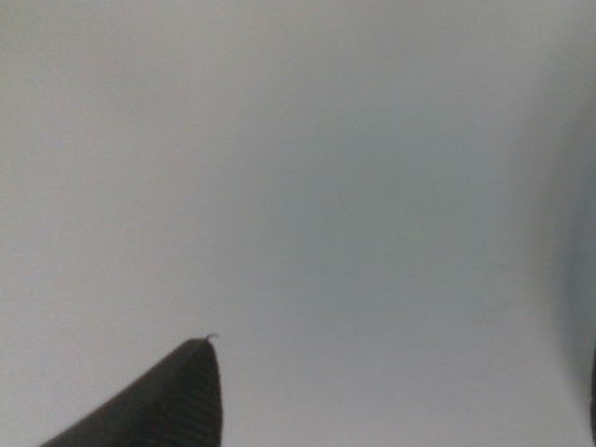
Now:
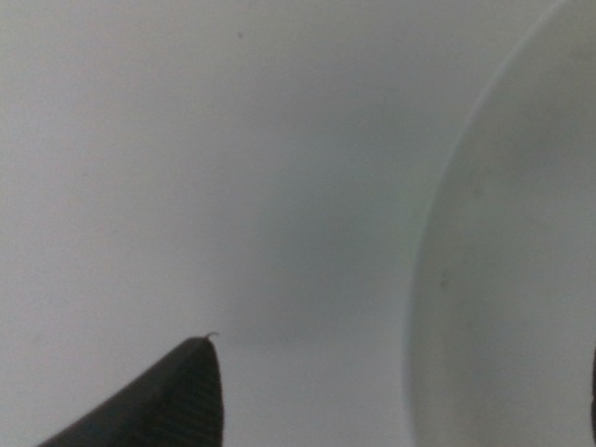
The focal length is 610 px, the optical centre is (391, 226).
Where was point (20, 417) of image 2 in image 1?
out of view
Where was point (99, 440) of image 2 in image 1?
on the gripper
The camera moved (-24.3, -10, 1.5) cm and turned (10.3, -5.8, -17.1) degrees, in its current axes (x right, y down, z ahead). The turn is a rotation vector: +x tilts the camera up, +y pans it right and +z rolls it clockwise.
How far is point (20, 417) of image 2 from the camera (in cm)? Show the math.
Same point in image 1: out of view, so can't triangulate
Estimated depth ≈ 14.0 cm
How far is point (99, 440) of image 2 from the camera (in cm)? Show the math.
Same point in image 1: it moves with the camera, so can't triangulate
Estimated depth ≈ 8.0 cm
